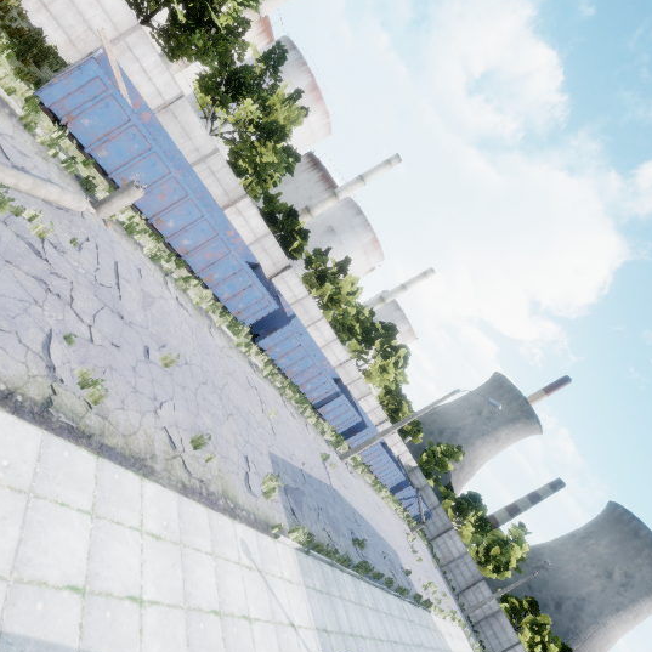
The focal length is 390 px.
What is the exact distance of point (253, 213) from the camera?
23383 millimetres

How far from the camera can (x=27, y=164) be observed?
30.6ft

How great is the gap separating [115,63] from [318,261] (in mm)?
20360

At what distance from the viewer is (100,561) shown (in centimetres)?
541

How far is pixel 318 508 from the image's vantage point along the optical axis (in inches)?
614

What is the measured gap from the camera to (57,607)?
4.58 metres

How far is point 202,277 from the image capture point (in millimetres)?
17104

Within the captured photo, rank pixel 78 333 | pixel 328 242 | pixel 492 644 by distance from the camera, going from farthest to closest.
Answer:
1. pixel 328 242
2. pixel 492 644
3. pixel 78 333

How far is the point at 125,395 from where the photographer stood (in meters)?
7.98

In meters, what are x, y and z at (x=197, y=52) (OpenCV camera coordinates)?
(-6.96, -14.78, 20.68)

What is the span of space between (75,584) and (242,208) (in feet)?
68.4

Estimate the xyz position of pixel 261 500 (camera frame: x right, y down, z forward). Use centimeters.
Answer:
(-184, 498, 1121)

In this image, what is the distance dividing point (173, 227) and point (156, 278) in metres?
3.31

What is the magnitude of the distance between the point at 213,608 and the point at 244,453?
5.08 m

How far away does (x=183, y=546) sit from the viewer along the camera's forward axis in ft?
23.4

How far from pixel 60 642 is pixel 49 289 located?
227 inches

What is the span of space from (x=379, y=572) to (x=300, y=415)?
8266mm

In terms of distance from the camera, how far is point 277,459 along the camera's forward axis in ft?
47.0

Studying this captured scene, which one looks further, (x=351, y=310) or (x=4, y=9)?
(x=351, y=310)

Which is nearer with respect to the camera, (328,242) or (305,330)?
(305,330)

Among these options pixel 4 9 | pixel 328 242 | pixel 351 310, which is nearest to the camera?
pixel 4 9

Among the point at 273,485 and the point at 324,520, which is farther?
the point at 324,520

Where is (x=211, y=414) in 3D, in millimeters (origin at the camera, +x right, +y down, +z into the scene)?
(-3296, 2546, 11262)
